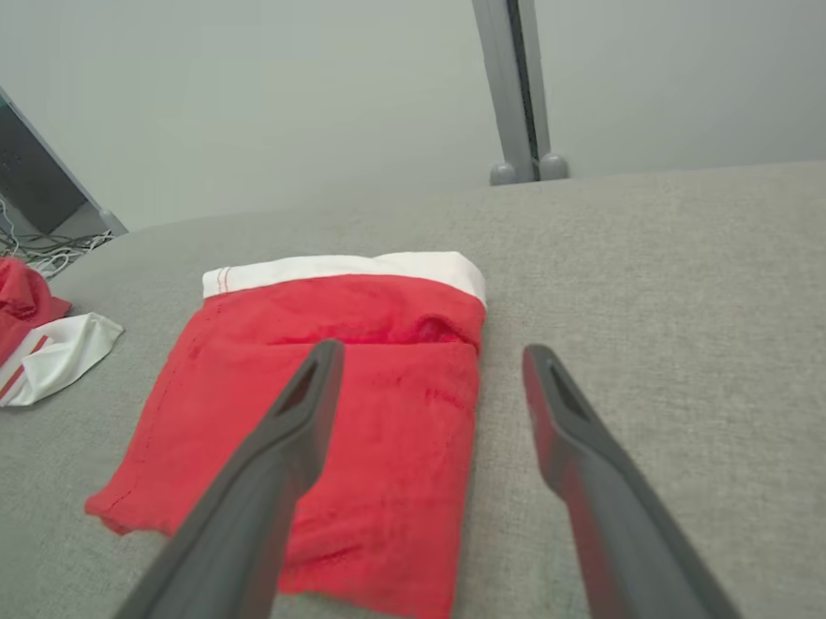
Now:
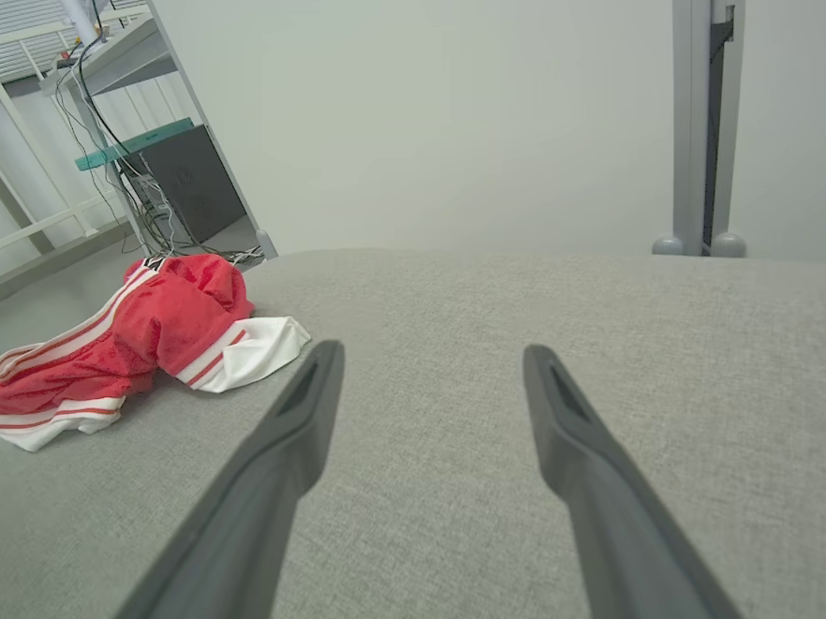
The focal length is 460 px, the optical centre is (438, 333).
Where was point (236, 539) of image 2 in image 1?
on the gripper
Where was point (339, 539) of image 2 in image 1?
hidden
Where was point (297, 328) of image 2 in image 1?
[104, 322]
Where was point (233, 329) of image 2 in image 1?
[31, 337]
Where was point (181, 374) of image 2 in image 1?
out of view
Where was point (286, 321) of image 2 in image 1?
[88, 318]
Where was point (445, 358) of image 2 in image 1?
hidden
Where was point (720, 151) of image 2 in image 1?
[530, 74]
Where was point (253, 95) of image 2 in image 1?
[49, 60]
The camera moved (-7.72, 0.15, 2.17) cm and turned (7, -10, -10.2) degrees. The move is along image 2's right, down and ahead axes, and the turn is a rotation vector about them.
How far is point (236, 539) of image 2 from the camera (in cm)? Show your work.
In image 1: it moves with the camera, so can't triangulate
Estimated depth: about 6.2 cm
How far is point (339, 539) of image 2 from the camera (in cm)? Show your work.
In image 1: hidden, so can't triangulate
Estimated depth: about 20.9 cm
